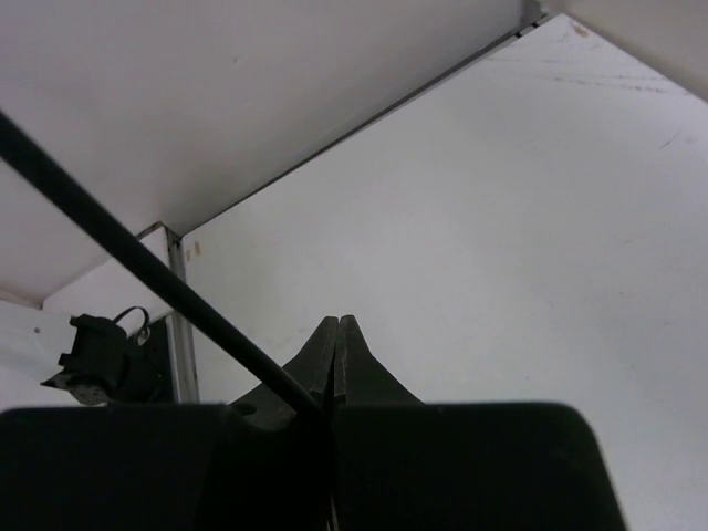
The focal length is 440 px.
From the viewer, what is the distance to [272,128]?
2.413ft

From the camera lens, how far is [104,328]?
1.670 ft

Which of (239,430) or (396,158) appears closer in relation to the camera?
(239,430)

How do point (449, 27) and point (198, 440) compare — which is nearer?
point (198, 440)

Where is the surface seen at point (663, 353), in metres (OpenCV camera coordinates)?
(0.271, 0.075, 0.381)

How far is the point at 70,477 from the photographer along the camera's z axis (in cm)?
3.1

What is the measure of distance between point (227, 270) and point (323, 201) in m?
0.177

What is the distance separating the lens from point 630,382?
0.380m

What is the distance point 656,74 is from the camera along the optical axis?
1.735 feet

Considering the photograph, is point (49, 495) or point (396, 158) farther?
point (396, 158)

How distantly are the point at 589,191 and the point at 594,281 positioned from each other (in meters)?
0.114

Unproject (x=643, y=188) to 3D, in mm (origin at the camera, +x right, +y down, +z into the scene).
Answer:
(308, -86, 464)

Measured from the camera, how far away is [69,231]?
72.8cm

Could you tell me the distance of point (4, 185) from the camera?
0.636 meters

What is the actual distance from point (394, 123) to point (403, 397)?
0.643 m

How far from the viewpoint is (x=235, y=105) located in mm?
681

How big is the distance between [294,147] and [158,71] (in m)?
0.248

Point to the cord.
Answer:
(144, 266)
